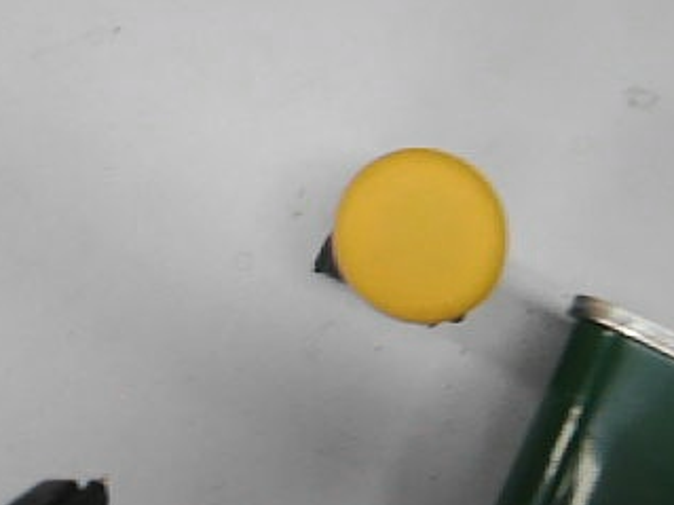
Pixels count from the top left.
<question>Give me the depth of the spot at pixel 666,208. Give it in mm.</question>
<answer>300</answer>
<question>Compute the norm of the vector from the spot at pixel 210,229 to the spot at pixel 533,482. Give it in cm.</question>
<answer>12.0</answer>
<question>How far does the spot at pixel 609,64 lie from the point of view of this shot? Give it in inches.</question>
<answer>12.0</answer>
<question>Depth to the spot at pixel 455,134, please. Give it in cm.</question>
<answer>30.1</answer>
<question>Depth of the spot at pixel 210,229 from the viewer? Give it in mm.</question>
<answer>297</answer>
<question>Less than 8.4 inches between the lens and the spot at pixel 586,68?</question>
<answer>no</answer>
